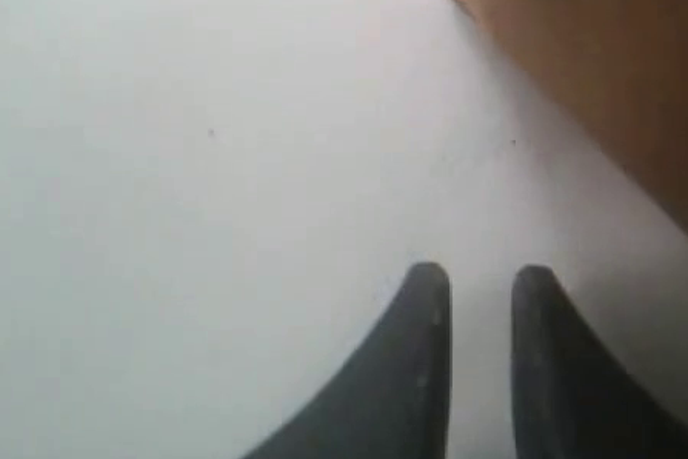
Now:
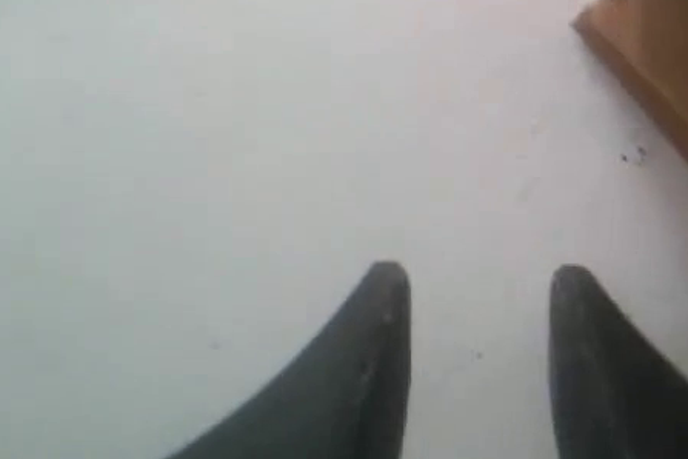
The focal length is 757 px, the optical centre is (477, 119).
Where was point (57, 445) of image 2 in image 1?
[31, 243]
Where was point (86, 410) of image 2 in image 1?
[63, 204]
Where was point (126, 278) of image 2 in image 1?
[99, 56]
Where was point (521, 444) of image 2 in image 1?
[562, 239]
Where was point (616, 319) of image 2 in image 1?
on the gripper
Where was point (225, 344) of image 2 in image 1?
[218, 130]
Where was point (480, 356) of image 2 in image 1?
[514, 143]
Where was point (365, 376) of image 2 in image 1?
on the gripper
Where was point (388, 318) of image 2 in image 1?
on the gripper
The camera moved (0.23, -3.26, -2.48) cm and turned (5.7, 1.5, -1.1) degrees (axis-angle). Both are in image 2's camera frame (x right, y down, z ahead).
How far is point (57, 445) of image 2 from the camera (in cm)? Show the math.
Same point in image 1: (31, 243)
Lens distortion: small
Corrected for the turn = (31, 243) rotated by (-5.7, -1.5, 1.1) degrees = (-9, 315)
Shift in y = 315 − 445 = -130 px
Pixels from centre = 315 − 119 = 196 px
Depth = (focal length × move down − pixels from centre × move ahead) ÷ shift = (757 × (-3.26) − 196 × (-2.48)) ÷ (-130) = (-2467.82 − (-486.08)) ÷ (-130) = -1981.74 ÷ (-130) = 15.2 cm
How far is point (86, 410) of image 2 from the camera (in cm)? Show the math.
Same point in image 1: (63, 204)
Lens distortion: small
Corrected for the turn = (63, 204) rotated by (-5.7, -1.5, 1.1) degrees = (28, 275)
Shift in y = 275 − 410 = -135 px
Pixels from centre = 275 − 119 = 156 px
Depth = (focal length × move down − pixels from centre × move ahead) ÷ shift = (757 × (-3.26) − 156 × (-2.48)) ÷ (-135) = (-2467.82 − (-386.88)) ÷ (-135) = -2080.94 ÷ (-135) = 15.4 cm
